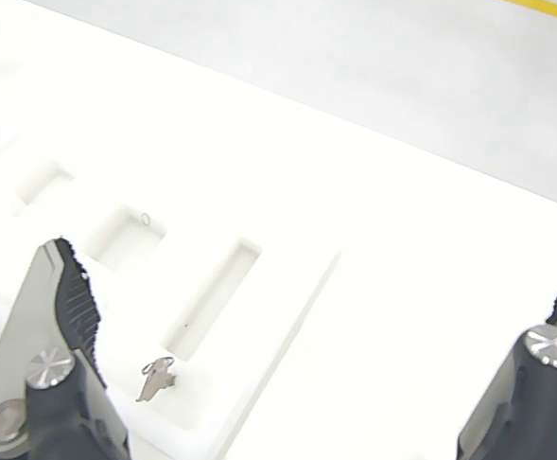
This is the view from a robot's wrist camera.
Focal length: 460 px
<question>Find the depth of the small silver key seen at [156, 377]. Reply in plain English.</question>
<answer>The distance between the lens and the small silver key seen at [156, 377] is 28.4 cm.</answer>
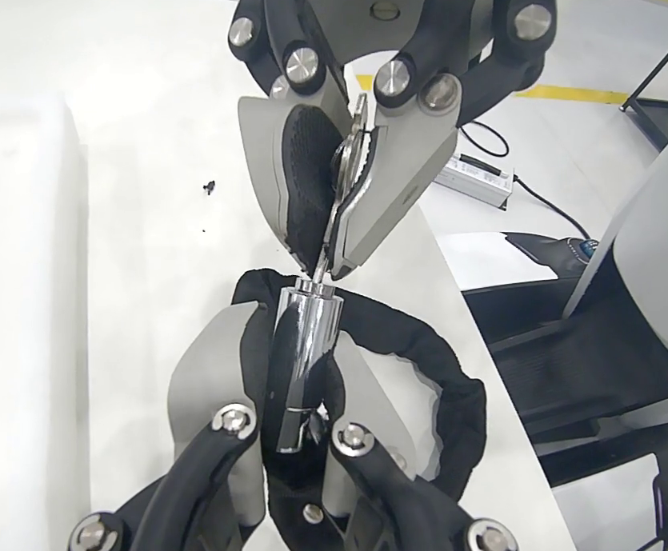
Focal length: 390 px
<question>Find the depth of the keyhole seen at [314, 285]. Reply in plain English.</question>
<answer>The distance between the lens and the keyhole seen at [314, 285] is 10.7 cm.</answer>
